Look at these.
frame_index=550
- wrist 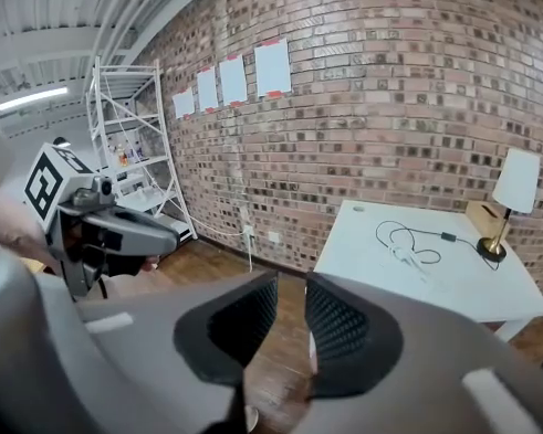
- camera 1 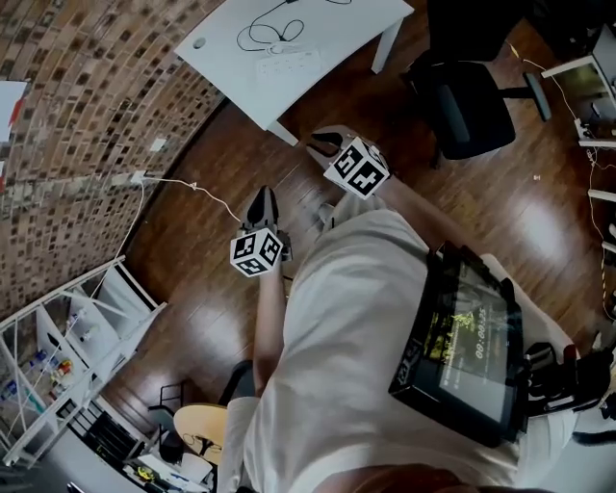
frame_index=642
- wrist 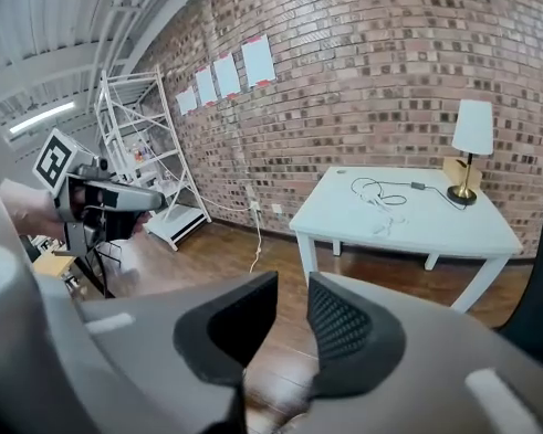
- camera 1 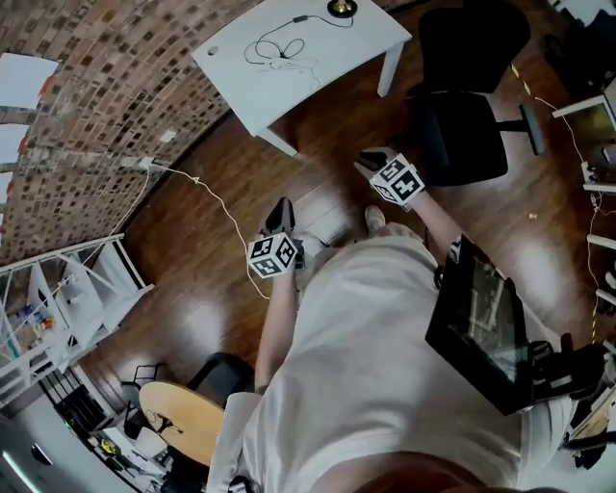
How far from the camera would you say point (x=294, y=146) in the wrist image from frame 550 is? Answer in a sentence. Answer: Point (x=294, y=146) in the wrist image from frame 550 sits 85.6 cm from the camera.
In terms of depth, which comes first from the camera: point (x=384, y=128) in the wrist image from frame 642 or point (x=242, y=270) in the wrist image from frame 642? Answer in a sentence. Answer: Between point (x=384, y=128) in the wrist image from frame 642 and point (x=242, y=270) in the wrist image from frame 642, the lens is nearest to point (x=384, y=128) in the wrist image from frame 642.
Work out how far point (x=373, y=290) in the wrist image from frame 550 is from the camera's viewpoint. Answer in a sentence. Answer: The depth of point (x=373, y=290) in the wrist image from frame 550 is 8.0 cm.
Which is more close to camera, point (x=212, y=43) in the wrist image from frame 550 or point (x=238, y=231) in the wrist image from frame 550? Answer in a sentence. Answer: Comparing point (x=212, y=43) in the wrist image from frame 550 and point (x=238, y=231) in the wrist image from frame 550, the smaller distance from the camera belongs to point (x=212, y=43) in the wrist image from frame 550.
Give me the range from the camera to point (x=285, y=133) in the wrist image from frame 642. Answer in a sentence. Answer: Point (x=285, y=133) in the wrist image from frame 642 is at a depth of 99.9 cm.
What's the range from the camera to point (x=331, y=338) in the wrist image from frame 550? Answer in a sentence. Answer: The range from the camera to point (x=331, y=338) in the wrist image from frame 550 is 8.3 cm.
